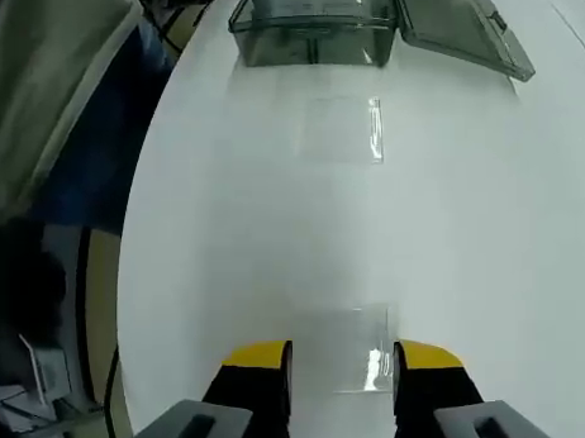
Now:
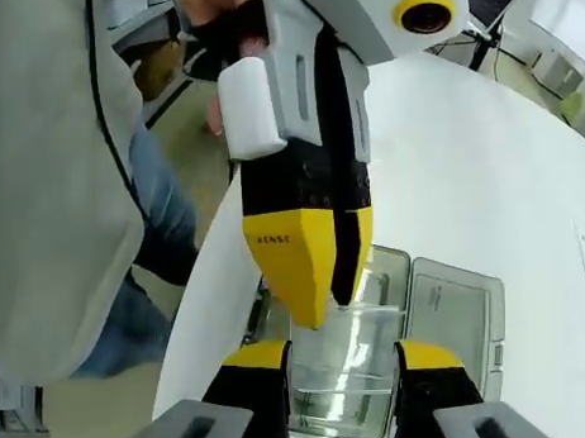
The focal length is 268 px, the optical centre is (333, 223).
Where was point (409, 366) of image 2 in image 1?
on the gripper
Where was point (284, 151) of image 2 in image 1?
moved
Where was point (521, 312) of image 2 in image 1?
[515, 28]
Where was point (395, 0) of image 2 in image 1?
out of view
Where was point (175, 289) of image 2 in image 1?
hidden
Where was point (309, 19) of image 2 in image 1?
out of view
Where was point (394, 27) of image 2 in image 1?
out of view
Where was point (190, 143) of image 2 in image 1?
hidden
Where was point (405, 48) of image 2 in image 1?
out of view
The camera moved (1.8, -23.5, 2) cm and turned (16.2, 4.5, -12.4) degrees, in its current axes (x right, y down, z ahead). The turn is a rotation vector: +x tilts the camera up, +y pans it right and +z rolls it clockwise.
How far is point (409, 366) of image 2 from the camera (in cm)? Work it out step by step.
In image 1: it moves with the camera, so can't triangulate
Depth ~ 8.3 cm
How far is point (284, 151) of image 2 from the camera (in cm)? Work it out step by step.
In image 1: it moved, so can't triangulate
Depth ~ 7.8 cm
